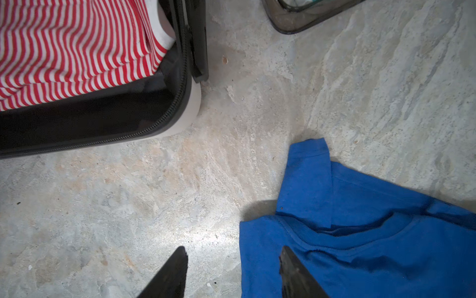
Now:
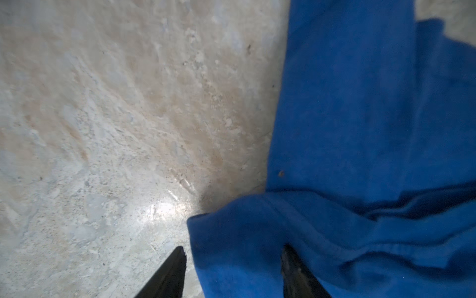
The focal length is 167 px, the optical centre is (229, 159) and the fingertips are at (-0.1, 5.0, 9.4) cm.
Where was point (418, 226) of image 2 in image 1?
[338, 240]
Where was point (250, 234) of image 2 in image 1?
[266, 234]
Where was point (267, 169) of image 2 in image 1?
[276, 206]
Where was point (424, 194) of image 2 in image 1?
[342, 227]
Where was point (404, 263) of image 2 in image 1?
[332, 257]
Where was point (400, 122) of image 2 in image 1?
[328, 195]
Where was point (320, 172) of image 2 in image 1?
[297, 210]
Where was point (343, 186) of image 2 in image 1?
[306, 217]
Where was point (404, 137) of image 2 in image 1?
[329, 201]
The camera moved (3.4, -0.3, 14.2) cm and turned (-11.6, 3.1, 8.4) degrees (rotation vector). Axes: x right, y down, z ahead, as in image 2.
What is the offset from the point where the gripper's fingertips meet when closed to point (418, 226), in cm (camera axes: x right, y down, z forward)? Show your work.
Same point in image 1: (338, 240)
Lens distortion: small
Corrected for the turn = (338, 240) rotated by (11.6, -3.1, -8.4) degrees = (327, 186)
Parallax in x = 327 - 418 = -91 px
Pixels from centre = 327 - 229 = 98 px
Depth = (focal length × move right - pixels from centre × move ahead) / parallax = (167 × 3.4 - 98 × 14.2) / (-91) = (567.8 - 1391.6) / (-91) = -823.8 / (-91) = 9.1 cm
Right of the camera ≈ 10.4 cm
Down from the camera ≈ 3.3 cm
From the fingertips = (right, down, depth) - fingertips = (10.4, 3.3, 9.1) - (-0.1, 5.0, 9.4) = (10.5, -1.7, -0.3) cm
Between the fingers? no
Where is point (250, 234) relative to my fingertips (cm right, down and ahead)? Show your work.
Same point in image 1: (266, 234)
Lens distortion: small, but non-square pixels can throw off triangulation
Depth ≈ 8.8 cm
Right of the camera ≈ 1.1 cm
Down from the camera ≈ 3.7 cm
From the fingertips = (right, down, depth) - fingertips = (1.1, 3.7, 8.8) - (-0.1, 5.0, 9.4) = (1.2, -1.3, -0.6) cm
Between the fingers? maybe
